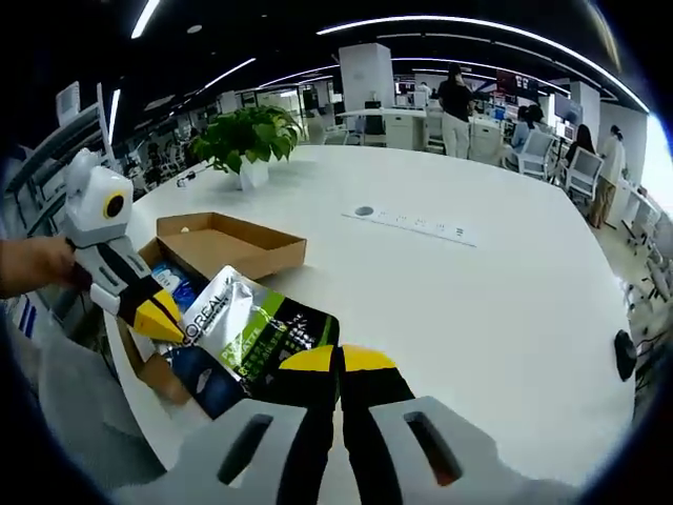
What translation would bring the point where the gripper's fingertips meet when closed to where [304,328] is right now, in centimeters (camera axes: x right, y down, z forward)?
(-3.6, 0.3, 2.6)

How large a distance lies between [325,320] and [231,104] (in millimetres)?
6973

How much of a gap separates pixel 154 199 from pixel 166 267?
1017 millimetres

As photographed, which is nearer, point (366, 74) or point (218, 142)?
point (218, 142)

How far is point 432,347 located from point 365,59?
5871mm

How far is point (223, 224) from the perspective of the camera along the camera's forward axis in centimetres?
45.2

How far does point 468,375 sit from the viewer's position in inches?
7.53

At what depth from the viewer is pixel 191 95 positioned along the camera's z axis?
4044mm

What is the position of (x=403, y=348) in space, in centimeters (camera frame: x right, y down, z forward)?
(7.8, 11.8, 23.6)

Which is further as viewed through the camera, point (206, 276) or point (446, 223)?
point (446, 223)

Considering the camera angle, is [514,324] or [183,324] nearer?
[183,324]

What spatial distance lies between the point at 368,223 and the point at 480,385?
35.6 cm

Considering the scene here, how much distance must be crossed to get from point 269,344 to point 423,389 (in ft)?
0.556

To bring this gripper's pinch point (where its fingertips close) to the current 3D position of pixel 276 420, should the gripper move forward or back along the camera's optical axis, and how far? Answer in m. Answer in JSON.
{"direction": "back", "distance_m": 0.079}

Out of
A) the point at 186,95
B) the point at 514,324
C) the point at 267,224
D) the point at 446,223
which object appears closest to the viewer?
the point at 514,324

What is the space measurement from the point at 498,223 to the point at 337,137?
3.062 meters

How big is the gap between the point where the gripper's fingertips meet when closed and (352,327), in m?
0.148

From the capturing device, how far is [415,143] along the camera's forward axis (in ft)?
8.822

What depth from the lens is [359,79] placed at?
422.7 cm

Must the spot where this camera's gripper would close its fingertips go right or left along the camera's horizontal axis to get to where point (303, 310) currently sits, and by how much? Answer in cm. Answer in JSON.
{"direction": "left", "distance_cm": 3.8}

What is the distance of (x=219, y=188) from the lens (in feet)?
2.594

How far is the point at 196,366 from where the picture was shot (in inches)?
5.29

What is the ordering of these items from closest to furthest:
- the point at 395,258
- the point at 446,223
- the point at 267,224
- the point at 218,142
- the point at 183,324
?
the point at 183,324 < the point at 395,258 < the point at 446,223 < the point at 267,224 < the point at 218,142

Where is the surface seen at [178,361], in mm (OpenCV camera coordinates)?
(-136, 96, 135)

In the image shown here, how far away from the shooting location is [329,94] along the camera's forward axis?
16.282 ft

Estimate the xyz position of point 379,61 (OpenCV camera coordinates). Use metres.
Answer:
(0.968, -4.395, 3.746)

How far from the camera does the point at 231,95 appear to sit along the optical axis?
4.666 meters
